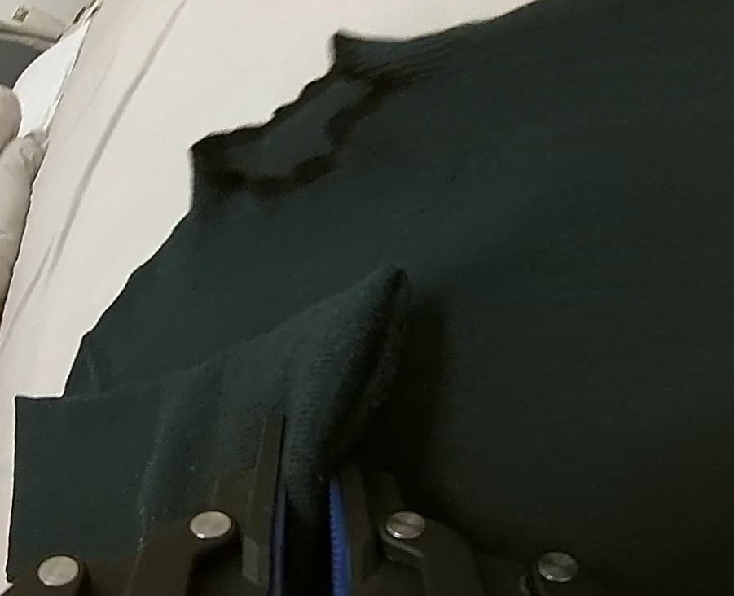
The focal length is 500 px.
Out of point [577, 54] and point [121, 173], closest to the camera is point [577, 54].
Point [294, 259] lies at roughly 18.5 centimetres from the camera.
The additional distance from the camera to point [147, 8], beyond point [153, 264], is 31.5 centimetres.
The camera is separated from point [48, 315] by 45.7 centimetres.
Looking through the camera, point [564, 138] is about 11.7 centimetres away.
